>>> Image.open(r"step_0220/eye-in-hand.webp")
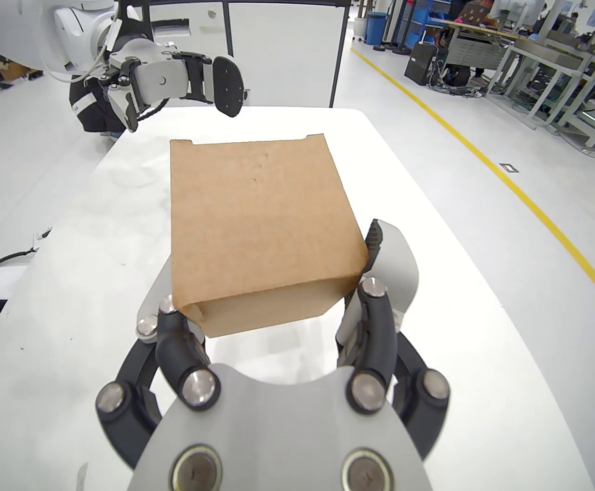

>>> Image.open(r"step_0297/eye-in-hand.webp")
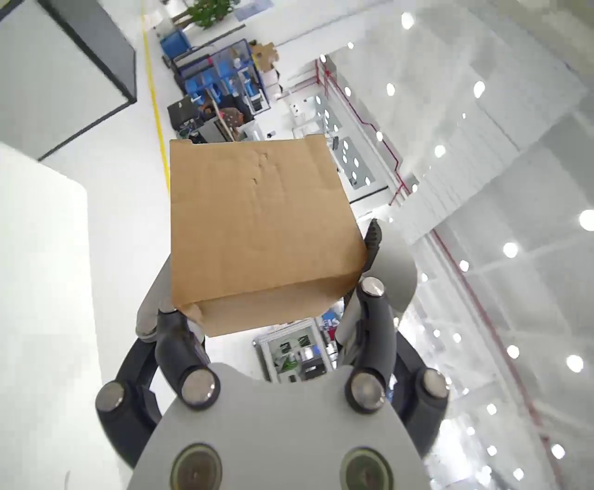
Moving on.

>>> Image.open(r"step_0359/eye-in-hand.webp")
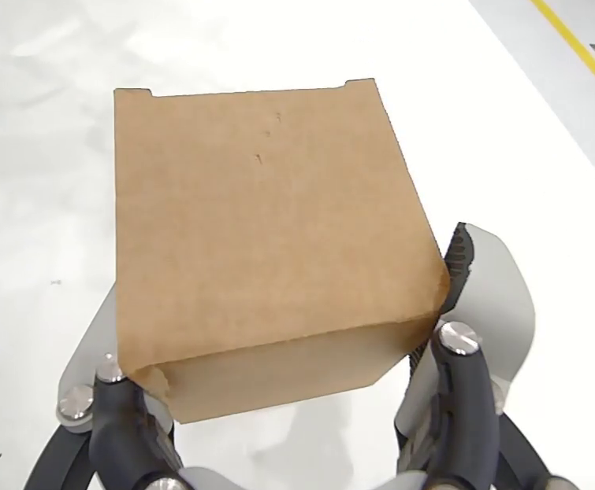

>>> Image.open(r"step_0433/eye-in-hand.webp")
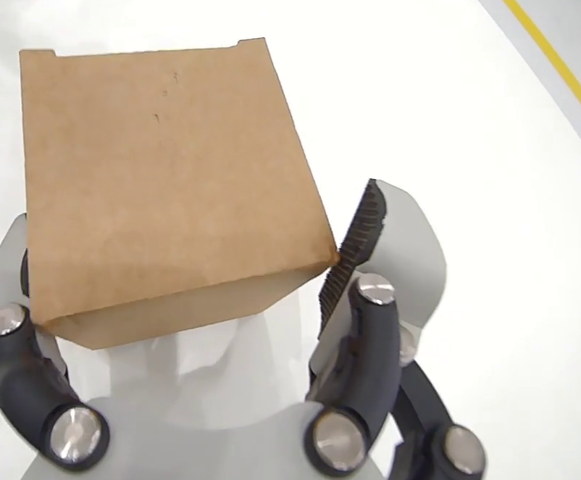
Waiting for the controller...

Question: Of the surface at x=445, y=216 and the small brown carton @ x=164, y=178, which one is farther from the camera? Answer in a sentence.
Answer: Out of the small brown carton @ x=164, y=178 and the surface at x=445, y=216, the one further from the camera is the surface at x=445, y=216.

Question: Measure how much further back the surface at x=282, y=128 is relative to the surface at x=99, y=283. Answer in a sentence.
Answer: From the viewpoint, the surface at x=282, y=128 is farther than the surface at x=99, y=283 by approximately 31 millimetres.

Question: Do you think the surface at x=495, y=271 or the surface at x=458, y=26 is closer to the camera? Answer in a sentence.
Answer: When the surface at x=495, y=271 and the surface at x=458, y=26 are compared by distance to the camera, the closer is the surface at x=495, y=271.

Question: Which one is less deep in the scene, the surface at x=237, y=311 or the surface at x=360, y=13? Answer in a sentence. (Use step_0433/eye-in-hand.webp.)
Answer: Of the surface at x=237, y=311 and the surface at x=360, y=13, the lower depth value goes to the surface at x=237, y=311.

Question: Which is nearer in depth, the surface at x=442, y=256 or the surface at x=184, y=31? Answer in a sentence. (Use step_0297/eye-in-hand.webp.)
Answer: The surface at x=442, y=256 and the surface at x=184, y=31 differ in depth, and the closer of them is the surface at x=184, y=31.

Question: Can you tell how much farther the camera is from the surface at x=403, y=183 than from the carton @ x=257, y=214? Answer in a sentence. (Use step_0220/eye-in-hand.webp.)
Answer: Relative to the camera, the surface at x=403, y=183 is deeper than the carton @ x=257, y=214 by 308 millimetres.

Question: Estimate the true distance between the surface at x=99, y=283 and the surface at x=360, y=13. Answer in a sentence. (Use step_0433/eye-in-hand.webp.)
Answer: The distance of the surface at x=99, y=283 from the surface at x=360, y=13 is about 312 millimetres.

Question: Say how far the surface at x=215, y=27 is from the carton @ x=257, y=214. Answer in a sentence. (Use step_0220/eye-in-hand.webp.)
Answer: In the real scene, the surface at x=215, y=27 and the carton @ x=257, y=214 are separated by 895 millimetres, point to point.

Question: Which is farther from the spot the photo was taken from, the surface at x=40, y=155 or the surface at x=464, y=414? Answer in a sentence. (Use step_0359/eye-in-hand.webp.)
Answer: Measured from the camera, the farther of the surface at x=40, y=155 and the surface at x=464, y=414 is the surface at x=40, y=155.

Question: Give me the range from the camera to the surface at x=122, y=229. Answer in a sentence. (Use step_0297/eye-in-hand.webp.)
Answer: The camera is separated from the surface at x=122, y=229 by 1710 millimetres.

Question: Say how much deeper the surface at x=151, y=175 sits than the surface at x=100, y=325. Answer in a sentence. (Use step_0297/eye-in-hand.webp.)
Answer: The depth of the surface at x=151, y=175 exceeds that of the surface at x=100, y=325 by 1110 millimetres.

